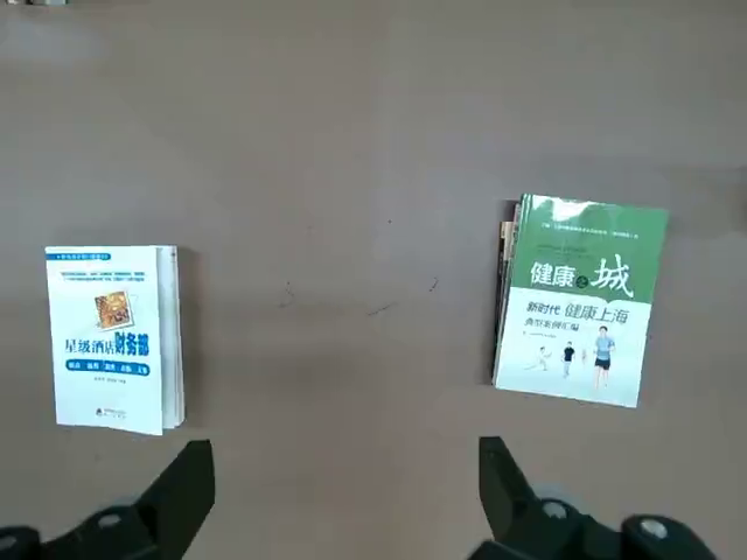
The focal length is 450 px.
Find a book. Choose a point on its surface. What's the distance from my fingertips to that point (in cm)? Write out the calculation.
Where the fingertips would meet: at (350, 440), depth ≈ 15.6 cm
Book: at (112, 294), depth ≈ 56.9 cm
Ahead = object depth - fingertip depth = 56.9 - 15.6 = 41.3 cm
Right of the fingertips ≈ -32.4 cm
Down from the fingertips ≈ -3.9 cm
Total distance = √(ahead² + right² + down²) = √(41.3² + (-32.4)² + (-3.9)²) = 52.6 cm
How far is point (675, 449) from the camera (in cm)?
58.9
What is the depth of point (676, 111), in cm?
56.2
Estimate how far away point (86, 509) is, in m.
0.627
